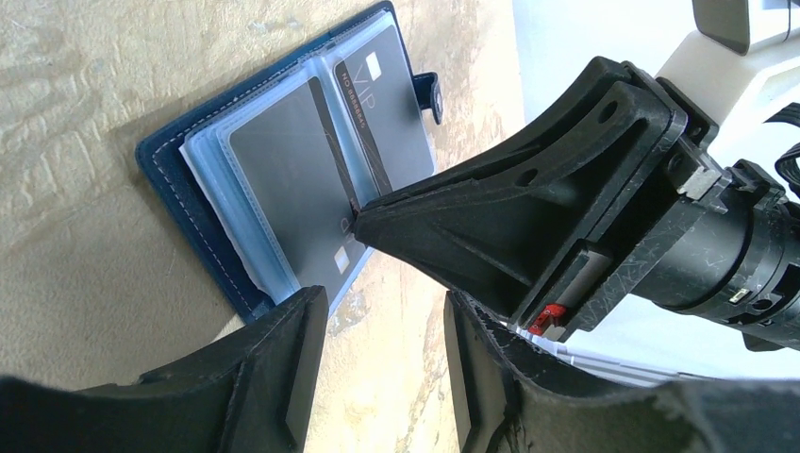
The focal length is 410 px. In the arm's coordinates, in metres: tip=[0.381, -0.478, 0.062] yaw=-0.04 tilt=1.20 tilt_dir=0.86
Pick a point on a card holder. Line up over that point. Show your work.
Card holder: pixel (259, 165)
Going straight down, the gripper lands at: (294, 285)
Gap right in the picture ~ -0.031 m
Gap up in the picture ~ 0.046 m
Picture right, in the arm's axes = (cos(yaw), sin(yaw)) = (cos(-0.04), sin(-0.04)) = (0.999, -0.040)
Picture up, in the arm's axes = (-sin(yaw), cos(yaw)) = (0.040, 0.999)
Move = gap right * picture right + gap up * picture up = -0.031 * (0.999, -0.040) + 0.046 * (0.040, 0.999) = (-0.029, 0.047) m
New position = tip + move = (0.381, -0.478) + (-0.029, 0.047) = (0.352, -0.431) m
Distance to move = sqrt((-0.029)**2 + 0.047**2) = 0.055 m
Lined up before the move (within 0.02 m)? 0.055 >= 0.02, so no
